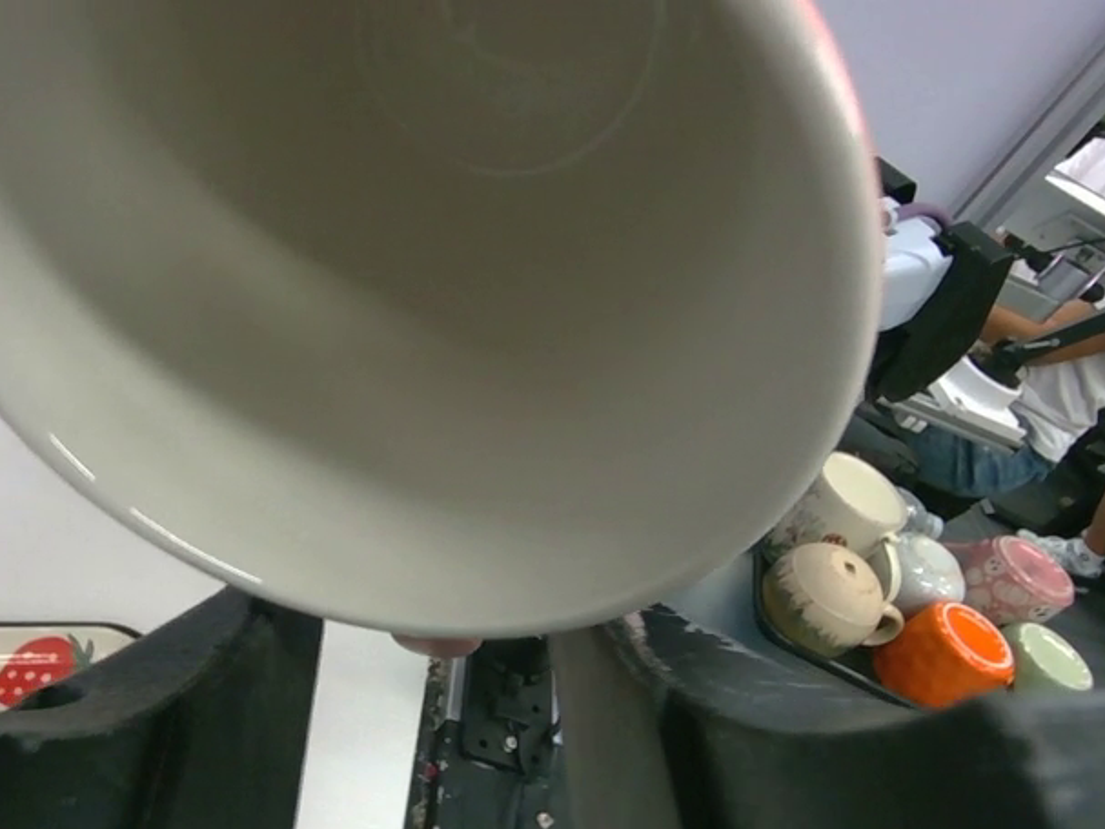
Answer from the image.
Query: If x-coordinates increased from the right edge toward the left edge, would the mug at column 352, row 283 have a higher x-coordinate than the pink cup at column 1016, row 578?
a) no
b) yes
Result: b
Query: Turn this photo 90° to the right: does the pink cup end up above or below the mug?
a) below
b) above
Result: a
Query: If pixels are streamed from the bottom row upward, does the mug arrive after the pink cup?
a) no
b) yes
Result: b
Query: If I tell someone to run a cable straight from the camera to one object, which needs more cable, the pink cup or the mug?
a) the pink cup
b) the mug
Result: a
